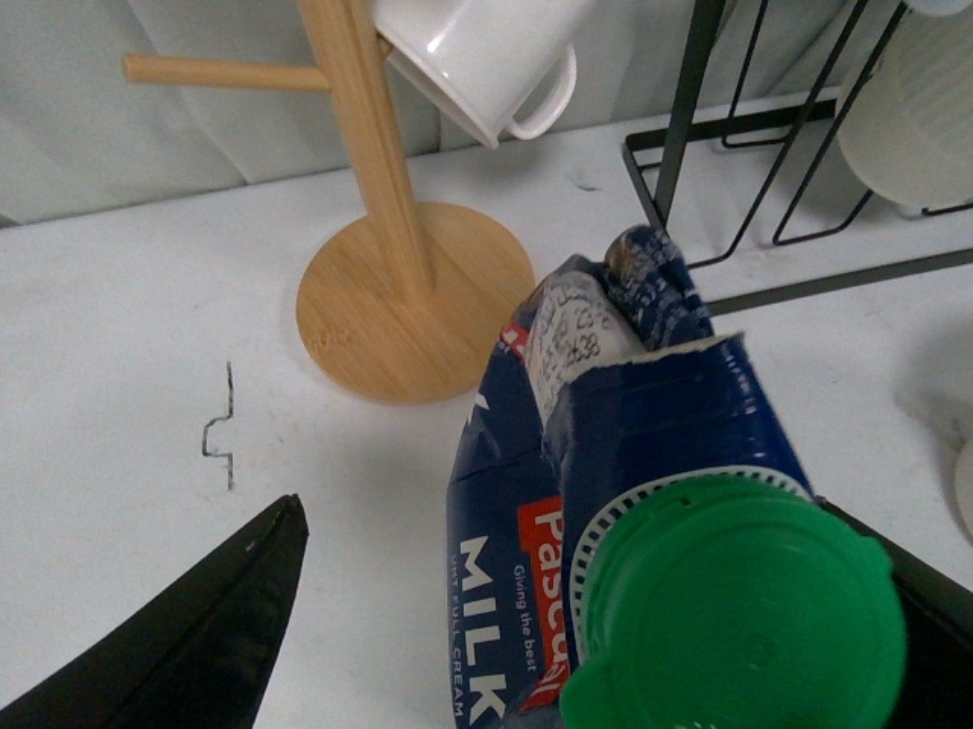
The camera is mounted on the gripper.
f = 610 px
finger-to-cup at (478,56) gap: 16.4cm
